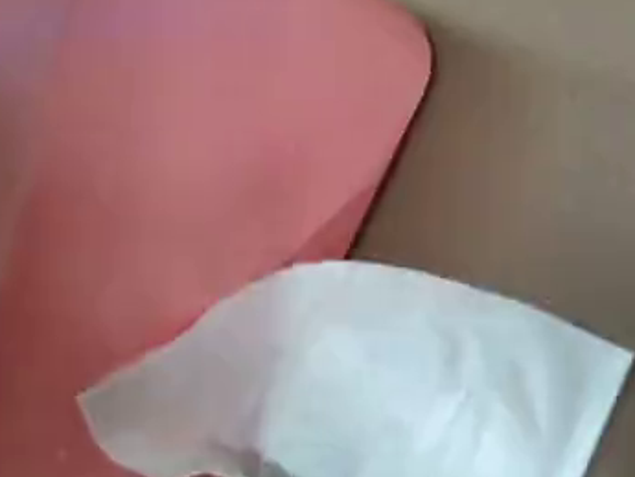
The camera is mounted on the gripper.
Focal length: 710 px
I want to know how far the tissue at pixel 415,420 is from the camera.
Approximately 14.6 centimeters.
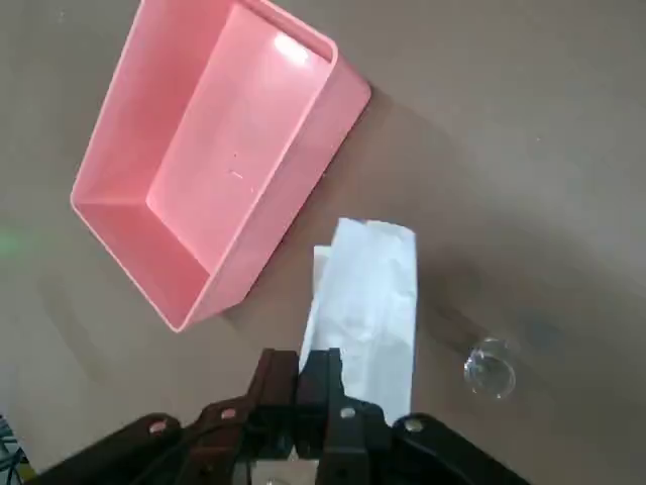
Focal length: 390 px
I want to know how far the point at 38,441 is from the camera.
Approximately 76.8 centimeters.
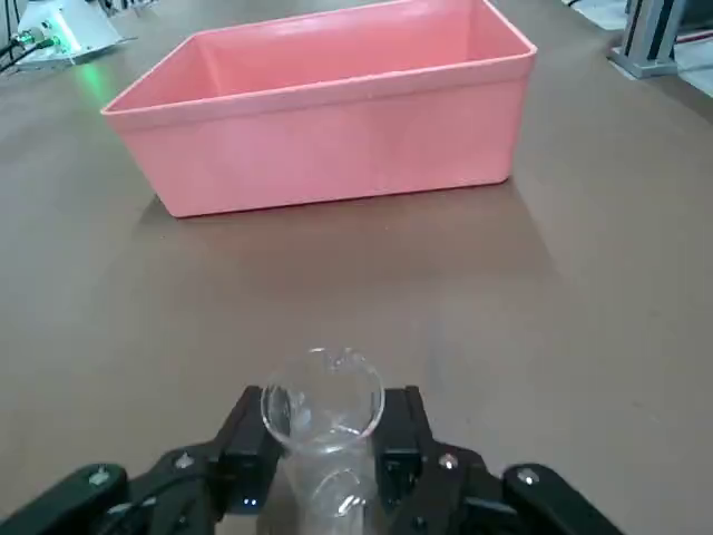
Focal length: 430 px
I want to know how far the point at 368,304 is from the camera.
Approximately 27.9 centimeters.
